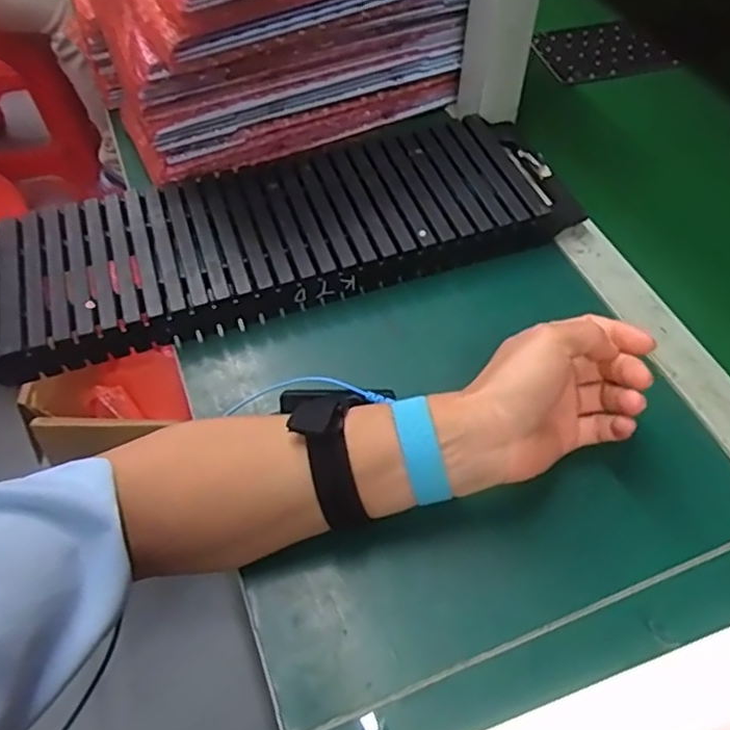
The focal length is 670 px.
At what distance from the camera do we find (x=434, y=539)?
38.6cm

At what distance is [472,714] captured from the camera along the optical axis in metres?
0.337

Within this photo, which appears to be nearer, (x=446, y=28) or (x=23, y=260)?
(x=23, y=260)

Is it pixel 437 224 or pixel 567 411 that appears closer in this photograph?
pixel 567 411

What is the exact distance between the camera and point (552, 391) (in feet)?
1.150

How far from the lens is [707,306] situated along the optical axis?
0.897m

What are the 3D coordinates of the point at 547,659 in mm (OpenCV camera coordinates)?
(93, 151, 350)

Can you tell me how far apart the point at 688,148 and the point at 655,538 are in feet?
1.933

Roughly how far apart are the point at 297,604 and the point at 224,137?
0.382 m

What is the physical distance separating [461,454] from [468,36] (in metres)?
0.389

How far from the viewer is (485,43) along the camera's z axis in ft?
1.793

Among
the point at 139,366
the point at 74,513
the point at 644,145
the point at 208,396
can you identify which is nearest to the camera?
the point at 74,513

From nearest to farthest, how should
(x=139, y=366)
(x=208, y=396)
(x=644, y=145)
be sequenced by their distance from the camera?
(x=208, y=396), (x=644, y=145), (x=139, y=366)

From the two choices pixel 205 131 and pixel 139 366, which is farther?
pixel 139 366

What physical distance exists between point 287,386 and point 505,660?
193 millimetres

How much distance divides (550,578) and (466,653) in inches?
2.47

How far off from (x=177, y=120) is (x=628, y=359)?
38.7 cm

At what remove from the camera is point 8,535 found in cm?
29.8

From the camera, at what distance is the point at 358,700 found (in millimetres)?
343

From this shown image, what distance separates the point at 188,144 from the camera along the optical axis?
548mm

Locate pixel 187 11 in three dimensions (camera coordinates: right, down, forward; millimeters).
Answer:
(-116, -230, 430)

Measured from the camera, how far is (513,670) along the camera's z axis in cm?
34.8

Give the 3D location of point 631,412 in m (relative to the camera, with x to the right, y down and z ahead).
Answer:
(0.146, 0.026, 0.369)
